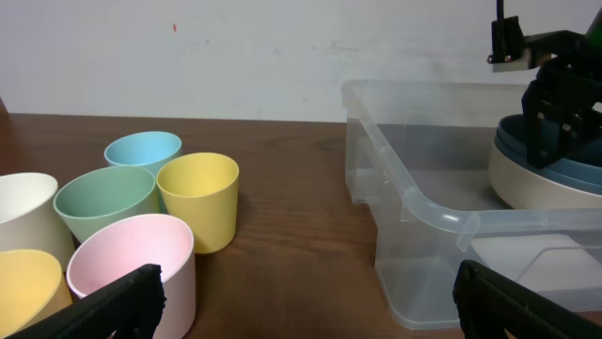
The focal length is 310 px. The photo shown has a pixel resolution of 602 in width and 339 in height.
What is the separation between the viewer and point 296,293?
281 millimetres

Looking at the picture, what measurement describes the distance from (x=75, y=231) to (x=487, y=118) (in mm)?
485

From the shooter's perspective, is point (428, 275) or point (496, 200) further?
point (496, 200)

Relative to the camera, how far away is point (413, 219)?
18.7 centimetres

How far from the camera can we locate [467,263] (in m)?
0.090

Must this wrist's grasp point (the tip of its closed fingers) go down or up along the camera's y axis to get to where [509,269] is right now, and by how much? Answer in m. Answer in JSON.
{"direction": "down", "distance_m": 0.035}

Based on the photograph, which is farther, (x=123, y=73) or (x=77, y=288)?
(x=123, y=73)

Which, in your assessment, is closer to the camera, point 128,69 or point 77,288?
point 77,288

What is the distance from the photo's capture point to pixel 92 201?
287mm

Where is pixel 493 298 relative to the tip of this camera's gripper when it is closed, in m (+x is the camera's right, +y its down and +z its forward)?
(0.049, -0.001, -0.019)

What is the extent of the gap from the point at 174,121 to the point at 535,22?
0.661 meters

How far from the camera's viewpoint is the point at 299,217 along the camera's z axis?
0.369m

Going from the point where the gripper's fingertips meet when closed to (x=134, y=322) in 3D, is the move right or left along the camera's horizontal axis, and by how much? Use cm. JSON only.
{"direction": "left", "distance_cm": 4.4}

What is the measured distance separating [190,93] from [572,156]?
57.4 centimetres

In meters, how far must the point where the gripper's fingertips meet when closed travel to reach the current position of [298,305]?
0.195

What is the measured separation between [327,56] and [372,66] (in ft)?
0.273

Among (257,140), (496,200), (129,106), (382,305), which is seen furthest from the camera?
(129,106)

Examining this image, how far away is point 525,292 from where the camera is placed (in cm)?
7.0

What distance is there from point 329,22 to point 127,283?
20.51 inches

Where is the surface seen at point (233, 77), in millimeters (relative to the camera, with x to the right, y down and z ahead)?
(-128, -171, 562)

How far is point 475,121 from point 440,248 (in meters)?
0.292

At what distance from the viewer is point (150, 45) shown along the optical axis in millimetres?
534

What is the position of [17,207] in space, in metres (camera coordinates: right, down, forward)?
(-0.267, 0.035, 0.282)

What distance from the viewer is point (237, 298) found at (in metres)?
0.273

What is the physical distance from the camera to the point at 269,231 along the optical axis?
0.348m

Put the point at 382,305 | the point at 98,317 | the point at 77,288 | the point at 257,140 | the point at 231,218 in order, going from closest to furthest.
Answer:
the point at 98,317 → the point at 77,288 → the point at 382,305 → the point at 231,218 → the point at 257,140

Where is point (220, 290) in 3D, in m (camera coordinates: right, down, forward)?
(-0.076, 0.110, 0.280)
